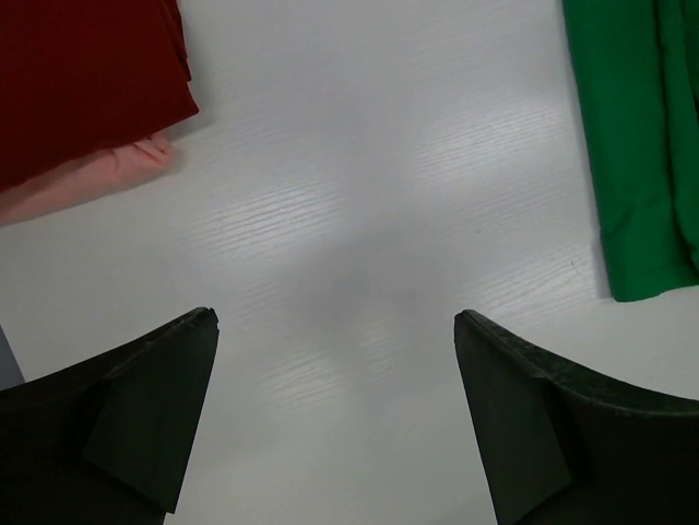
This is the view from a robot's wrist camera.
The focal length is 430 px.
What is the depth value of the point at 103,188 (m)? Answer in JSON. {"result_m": 0.30}
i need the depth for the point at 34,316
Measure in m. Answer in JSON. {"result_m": 0.31}
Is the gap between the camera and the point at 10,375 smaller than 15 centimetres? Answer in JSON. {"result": false}
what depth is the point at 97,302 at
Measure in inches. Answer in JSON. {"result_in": 12}
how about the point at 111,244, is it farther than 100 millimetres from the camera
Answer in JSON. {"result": true}
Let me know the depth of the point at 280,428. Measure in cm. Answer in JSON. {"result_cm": 33}
